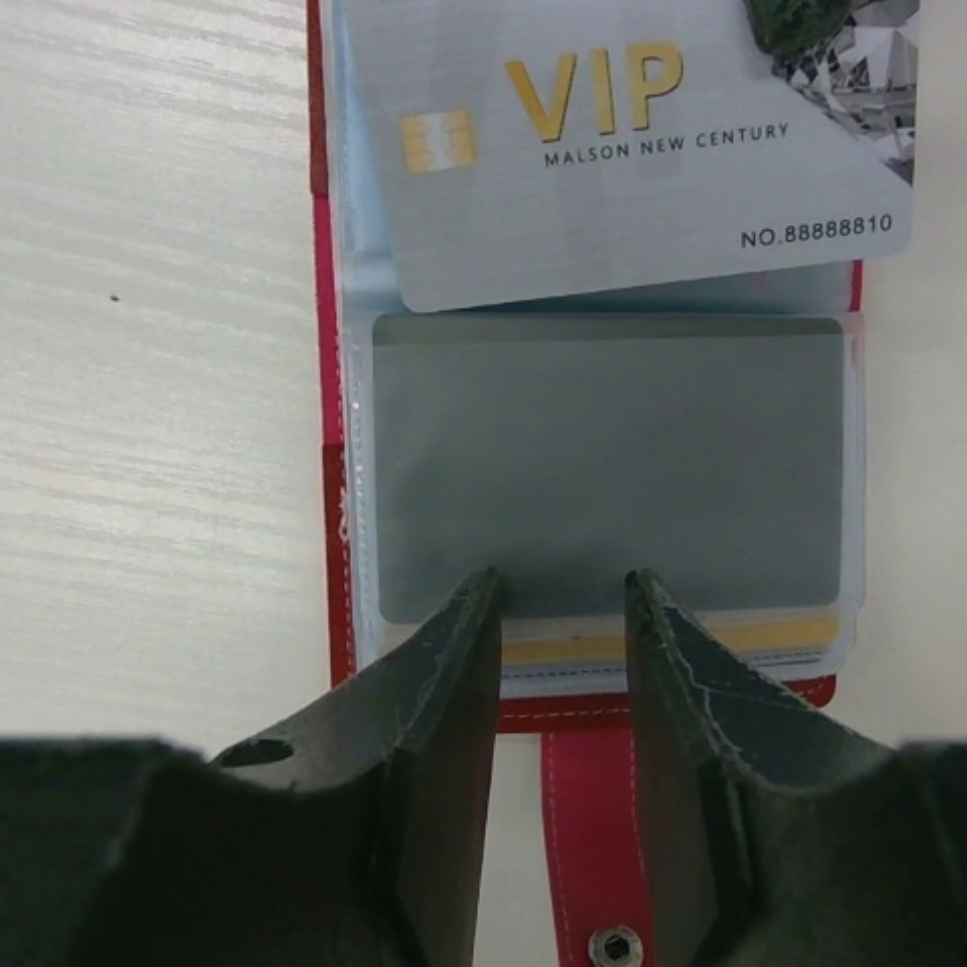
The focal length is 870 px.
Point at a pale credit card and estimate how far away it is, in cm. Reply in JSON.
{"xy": [629, 142], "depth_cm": 14.2}
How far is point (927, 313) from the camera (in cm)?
18.1
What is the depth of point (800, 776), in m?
0.069
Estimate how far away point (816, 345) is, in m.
0.160
